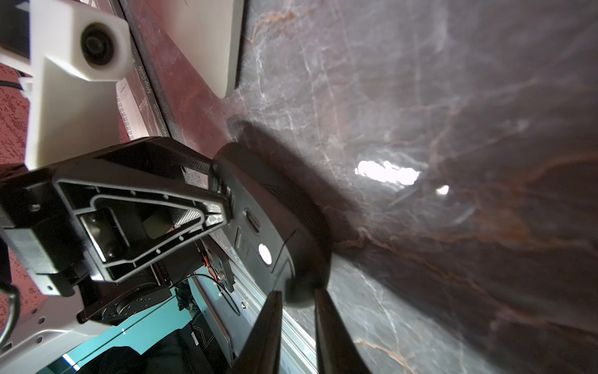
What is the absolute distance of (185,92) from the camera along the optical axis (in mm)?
189

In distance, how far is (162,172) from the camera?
0.157m

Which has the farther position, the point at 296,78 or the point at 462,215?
the point at 296,78

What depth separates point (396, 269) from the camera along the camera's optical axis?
88 millimetres

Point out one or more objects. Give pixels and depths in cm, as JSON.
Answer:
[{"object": "black mouse", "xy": [275, 226], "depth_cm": 9.4}]

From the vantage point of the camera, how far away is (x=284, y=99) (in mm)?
100

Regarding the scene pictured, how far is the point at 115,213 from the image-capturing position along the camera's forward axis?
4.59 inches

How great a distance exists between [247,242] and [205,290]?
62.4 centimetres

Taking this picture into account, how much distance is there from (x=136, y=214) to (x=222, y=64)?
0.097m

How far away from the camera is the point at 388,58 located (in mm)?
62

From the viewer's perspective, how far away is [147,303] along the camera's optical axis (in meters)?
0.281

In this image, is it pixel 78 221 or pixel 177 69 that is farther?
pixel 177 69

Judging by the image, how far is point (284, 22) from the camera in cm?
8.4

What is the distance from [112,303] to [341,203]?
1.022 ft

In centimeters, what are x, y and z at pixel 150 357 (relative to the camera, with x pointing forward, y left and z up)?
(81.1, 55.8, -63.3)

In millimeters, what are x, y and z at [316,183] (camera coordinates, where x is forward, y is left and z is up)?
(104, -11, 0)

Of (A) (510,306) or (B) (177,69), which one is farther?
(B) (177,69)

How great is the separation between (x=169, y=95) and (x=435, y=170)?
0.255m
